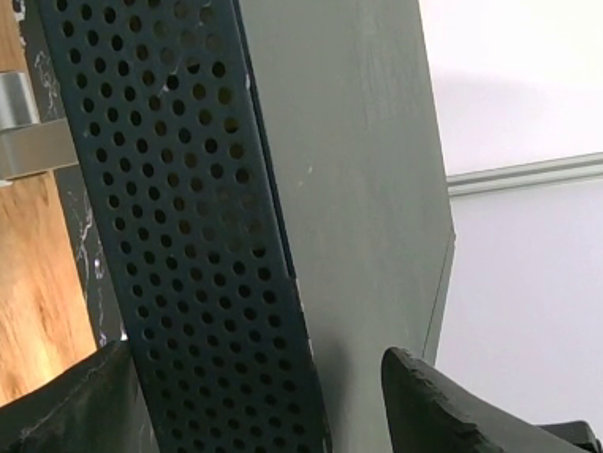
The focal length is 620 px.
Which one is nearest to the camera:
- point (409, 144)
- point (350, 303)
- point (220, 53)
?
point (220, 53)

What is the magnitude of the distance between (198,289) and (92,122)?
0.040m

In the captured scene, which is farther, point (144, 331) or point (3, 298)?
point (3, 298)

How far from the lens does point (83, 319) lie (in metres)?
0.528

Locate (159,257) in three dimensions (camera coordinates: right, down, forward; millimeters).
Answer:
(-30, 7, 128)

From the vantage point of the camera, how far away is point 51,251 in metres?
0.500

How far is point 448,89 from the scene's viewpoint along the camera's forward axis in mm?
968

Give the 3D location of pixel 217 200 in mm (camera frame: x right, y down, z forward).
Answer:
(-17, -5, 122)

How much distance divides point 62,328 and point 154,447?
0.201 m

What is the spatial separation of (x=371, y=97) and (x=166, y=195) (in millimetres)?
131

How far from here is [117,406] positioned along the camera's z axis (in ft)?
0.409

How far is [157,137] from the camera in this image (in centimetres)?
12.2

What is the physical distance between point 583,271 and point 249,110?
3.102ft

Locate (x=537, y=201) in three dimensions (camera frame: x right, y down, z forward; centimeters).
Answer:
(37.3, -3.7, 100.6)

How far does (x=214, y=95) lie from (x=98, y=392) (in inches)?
2.32

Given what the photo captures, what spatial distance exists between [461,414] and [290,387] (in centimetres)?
4.0

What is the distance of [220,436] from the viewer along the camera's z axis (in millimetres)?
133

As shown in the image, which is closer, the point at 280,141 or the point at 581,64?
the point at 280,141

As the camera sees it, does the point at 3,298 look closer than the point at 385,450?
No

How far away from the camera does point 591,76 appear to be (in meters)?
0.931

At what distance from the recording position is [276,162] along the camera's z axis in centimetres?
12.1

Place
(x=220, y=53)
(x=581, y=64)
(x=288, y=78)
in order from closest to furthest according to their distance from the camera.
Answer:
1. (x=220, y=53)
2. (x=288, y=78)
3. (x=581, y=64)

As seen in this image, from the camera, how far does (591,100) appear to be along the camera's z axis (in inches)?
37.10
